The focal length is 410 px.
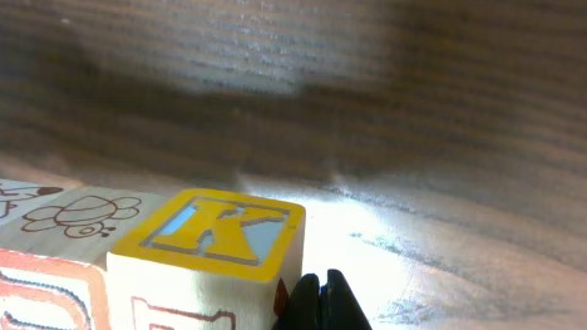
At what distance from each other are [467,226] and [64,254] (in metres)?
0.103

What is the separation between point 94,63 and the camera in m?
0.129

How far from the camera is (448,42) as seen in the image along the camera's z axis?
0.105m

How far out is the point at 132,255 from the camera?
77 millimetres

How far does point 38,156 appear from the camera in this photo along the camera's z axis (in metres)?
0.144

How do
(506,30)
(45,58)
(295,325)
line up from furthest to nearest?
(45,58) → (506,30) → (295,325)

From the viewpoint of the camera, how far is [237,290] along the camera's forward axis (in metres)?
0.072

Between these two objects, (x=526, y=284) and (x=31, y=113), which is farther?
(x=31, y=113)

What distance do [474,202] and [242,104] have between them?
0.074 m

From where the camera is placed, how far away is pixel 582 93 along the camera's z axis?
0.331ft

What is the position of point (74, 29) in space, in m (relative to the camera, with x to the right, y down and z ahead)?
(-0.067, -0.042, 0.127)

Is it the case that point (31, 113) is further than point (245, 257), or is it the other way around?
point (31, 113)

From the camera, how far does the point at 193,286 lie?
0.074 metres

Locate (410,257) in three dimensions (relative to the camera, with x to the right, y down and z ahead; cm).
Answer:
(3.6, 2.9, 12.5)

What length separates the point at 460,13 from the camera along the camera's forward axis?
10.2 cm

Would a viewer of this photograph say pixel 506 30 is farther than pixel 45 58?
No

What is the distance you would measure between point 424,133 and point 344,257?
0.047 meters

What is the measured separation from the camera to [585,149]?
105mm

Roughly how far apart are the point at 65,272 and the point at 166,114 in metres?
0.061

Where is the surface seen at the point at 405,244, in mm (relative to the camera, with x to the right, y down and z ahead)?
(35, 24, 124)

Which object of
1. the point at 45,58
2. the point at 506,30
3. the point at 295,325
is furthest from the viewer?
the point at 45,58

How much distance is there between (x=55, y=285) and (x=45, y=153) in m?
0.077

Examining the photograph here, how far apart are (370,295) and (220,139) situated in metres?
0.069
